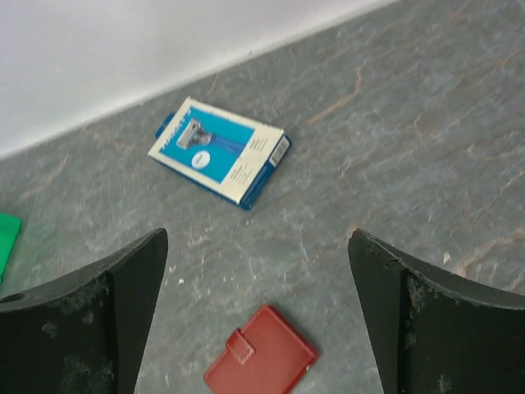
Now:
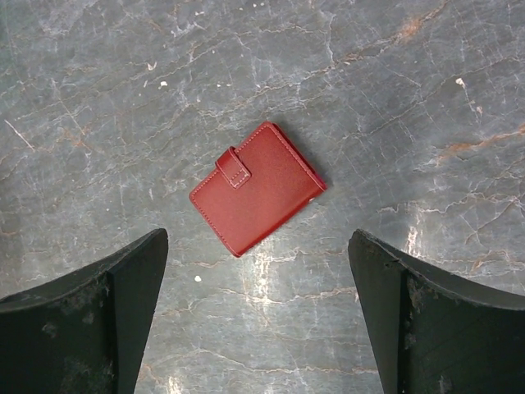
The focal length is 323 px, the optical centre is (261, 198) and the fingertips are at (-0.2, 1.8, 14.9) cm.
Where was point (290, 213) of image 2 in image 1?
[292, 383]
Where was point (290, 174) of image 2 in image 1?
[287, 347]
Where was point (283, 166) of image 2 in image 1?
[281, 340]
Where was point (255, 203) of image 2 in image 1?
[261, 376]
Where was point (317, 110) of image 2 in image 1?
[300, 292]
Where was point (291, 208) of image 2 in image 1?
[292, 377]
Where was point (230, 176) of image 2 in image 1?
[238, 354]
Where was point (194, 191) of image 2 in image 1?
[207, 372]
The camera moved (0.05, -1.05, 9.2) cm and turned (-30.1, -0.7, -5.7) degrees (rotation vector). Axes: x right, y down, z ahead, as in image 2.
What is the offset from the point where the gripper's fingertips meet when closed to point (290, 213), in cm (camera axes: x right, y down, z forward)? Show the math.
Match in image 1: (292, 383)
Lens distortion: small, but there's too little parallax to triangulate reliably
Depth by eye ≈ 27.7 cm
Right of the camera = (x - centre x) * depth / focal length = (290 - 261) * 27.7 / 323 = 2.5 cm
Down from the camera = (y - centre y) * depth / focal length = (213 - 198) * 27.7 / 323 = 1.3 cm
From the fingertips = (right, down, depth) - fingertips = (2.5, 1.3, 27.7) - (-0.2, 1.8, 14.9) = (2.7, -0.5, 12.8) cm
Would the fingertips close on that exact spot? no
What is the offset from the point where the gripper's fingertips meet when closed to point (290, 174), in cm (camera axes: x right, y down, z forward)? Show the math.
Match in image 1: (287, 347)
Lens distortion: small
Corrected for the turn = (287, 347) rotated by (30.1, 0.7, 5.7) degrees = (283, 170)
Disparity in x = 283 - 290 = -7 px, too small to triangulate
Depth by eye ≈ 27.0 cm
Right of the camera = (x - centre x) * depth / focal length = (290 - 261) * 27.0 / 323 = 2.4 cm
Down from the camera = (y - centre y) * depth / focal length = (174 - 198) * 27.0 / 323 = -2.0 cm
From the fingertips = (right, down, depth) - fingertips = (2.4, -2.0, 27.0) - (-0.2, 1.8, 14.9) = (2.6, -3.8, 12.1) cm
Would the fingertips close on that exact spot? no
